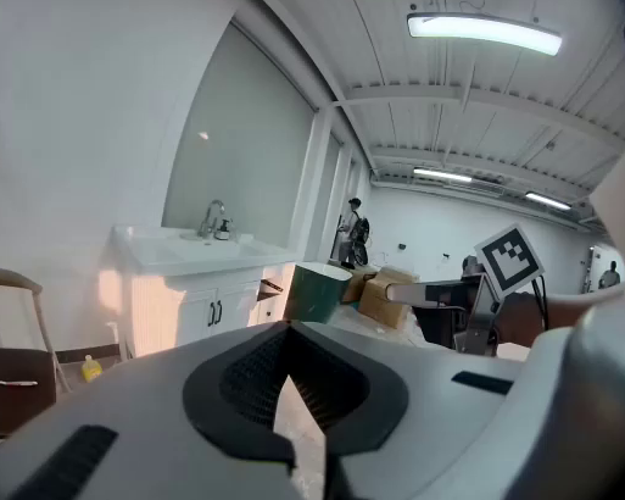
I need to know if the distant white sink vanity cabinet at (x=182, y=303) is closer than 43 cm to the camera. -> no
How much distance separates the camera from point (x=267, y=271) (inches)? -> Seen from the camera, point (x=267, y=271) lies at a depth of 41.2 in.
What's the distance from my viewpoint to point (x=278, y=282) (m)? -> The z-distance from the camera to point (x=278, y=282) is 1.311 m.
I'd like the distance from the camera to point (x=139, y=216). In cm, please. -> Looking through the camera, point (x=139, y=216) is about 69.3 cm away.
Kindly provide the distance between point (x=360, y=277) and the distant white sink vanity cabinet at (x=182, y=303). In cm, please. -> The Euclidean distance from point (x=360, y=277) to the distant white sink vanity cabinet at (x=182, y=303) measures 256.3 cm.
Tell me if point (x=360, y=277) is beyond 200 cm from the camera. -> yes
